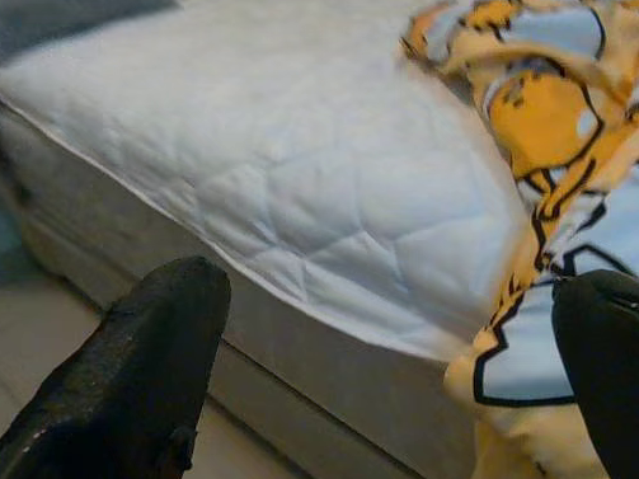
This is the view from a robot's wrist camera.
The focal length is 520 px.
The range from the camera to the point at (405, 177) is 49.9 cm.
The range from the camera to the point at (158, 67) is 85.7 cm.
The range from the camera to the point at (598, 181) is 35.2 cm.
The range from the camera to the point at (165, 234) is 71.9 cm.
